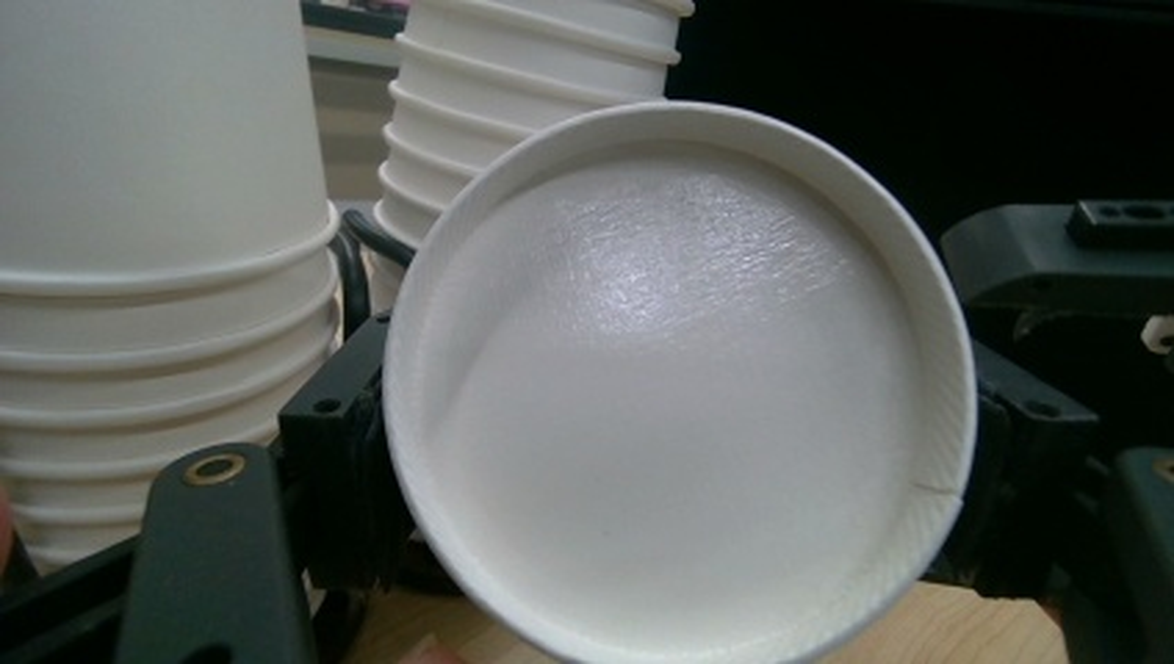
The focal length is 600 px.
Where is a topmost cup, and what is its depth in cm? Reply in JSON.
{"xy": [164, 183], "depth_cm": 10.9}
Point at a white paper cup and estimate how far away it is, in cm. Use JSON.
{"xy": [491, 89], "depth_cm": 15.9}
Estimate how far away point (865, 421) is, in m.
0.08
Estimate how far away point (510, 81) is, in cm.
15.6
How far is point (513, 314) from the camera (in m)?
0.08
